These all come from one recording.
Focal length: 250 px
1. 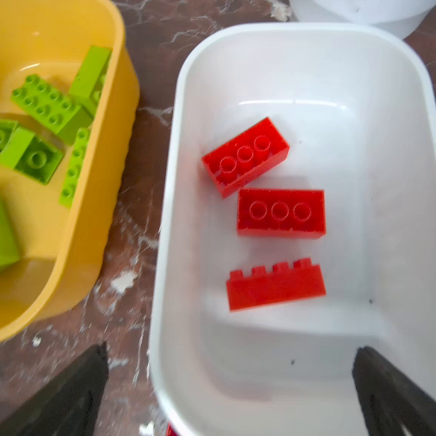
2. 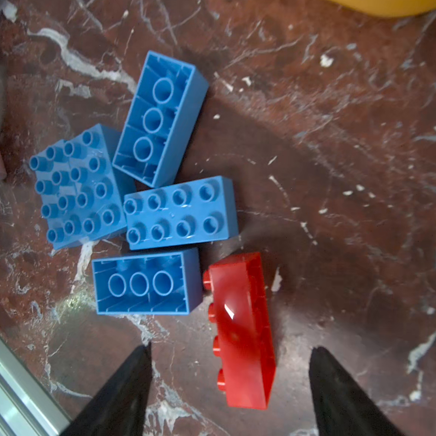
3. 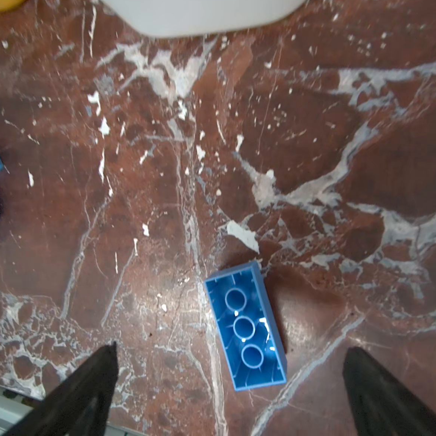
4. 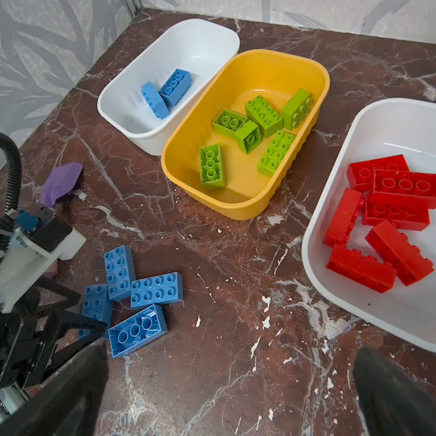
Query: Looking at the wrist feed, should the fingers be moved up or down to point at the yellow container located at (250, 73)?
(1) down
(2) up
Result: 2
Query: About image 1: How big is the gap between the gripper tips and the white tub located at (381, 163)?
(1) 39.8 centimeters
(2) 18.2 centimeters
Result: 2
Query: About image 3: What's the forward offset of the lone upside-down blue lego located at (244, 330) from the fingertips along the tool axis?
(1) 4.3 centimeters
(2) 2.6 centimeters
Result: 1
